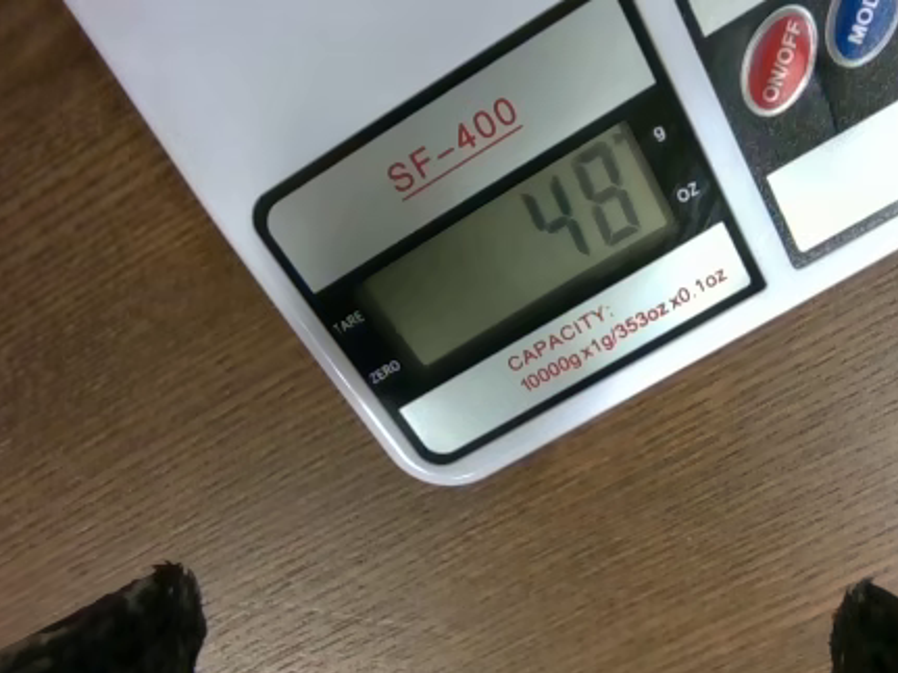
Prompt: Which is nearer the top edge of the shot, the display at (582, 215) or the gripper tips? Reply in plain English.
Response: The display at (582, 215) is closer to the top edge than the gripper tips.

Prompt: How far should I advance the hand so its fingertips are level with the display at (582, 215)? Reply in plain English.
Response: In the gripper's forward direction, the gap from the tips to the display at (582, 215) measures 4.1 cm.

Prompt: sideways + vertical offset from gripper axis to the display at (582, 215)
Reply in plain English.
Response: To center the display at (582, 215) on the tool axis, the gripper moves 0.9 cm right and 4.7 cm up.

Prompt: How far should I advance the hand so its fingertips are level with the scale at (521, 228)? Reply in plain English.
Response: In the gripper's forward direction, the gap from the tips to the scale at (521, 228) measures 4.0 cm.

